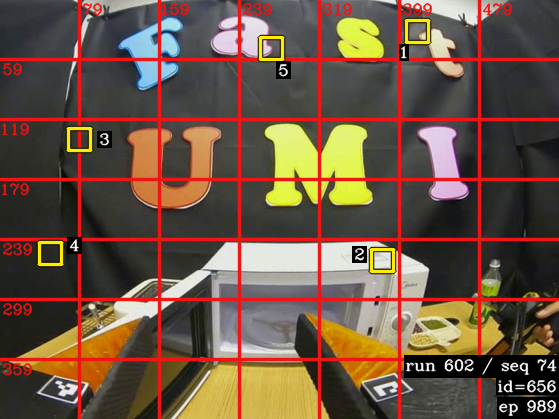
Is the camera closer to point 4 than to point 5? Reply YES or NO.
YES
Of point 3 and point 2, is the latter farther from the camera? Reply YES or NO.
NO
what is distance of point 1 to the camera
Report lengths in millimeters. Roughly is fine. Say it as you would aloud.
eight hundred forty-nine millimetres
